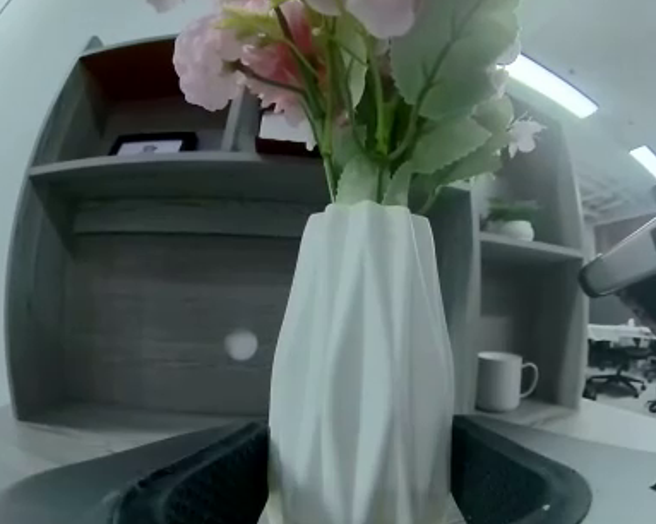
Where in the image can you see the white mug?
(499, 381)
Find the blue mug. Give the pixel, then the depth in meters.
can't see any blue mug
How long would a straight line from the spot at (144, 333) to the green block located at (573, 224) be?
green block not visible
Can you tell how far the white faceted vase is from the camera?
0.061 meters
